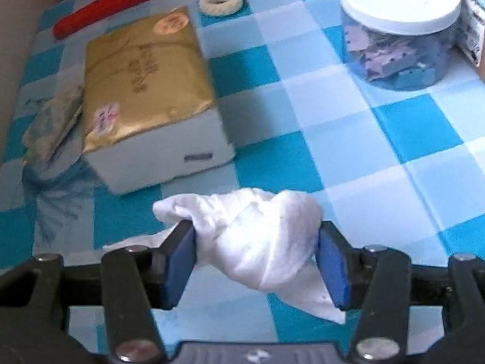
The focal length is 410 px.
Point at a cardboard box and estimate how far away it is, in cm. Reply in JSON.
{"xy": [150, 119], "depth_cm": 25.5}
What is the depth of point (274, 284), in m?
0.143
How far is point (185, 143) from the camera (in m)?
0.272
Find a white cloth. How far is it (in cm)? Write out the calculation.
Position in the image: (260, 236)
Edges: (227, 275), (254, 188)
Size in pixels = √((254 − 227)² + (275 − 188)²) = 91 px
Real size ≈ 3.4 cm
Depth = focal length × real size / size in pixels = 410 × 3.4 / 91 = 15.3 cm
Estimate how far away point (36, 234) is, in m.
0.282
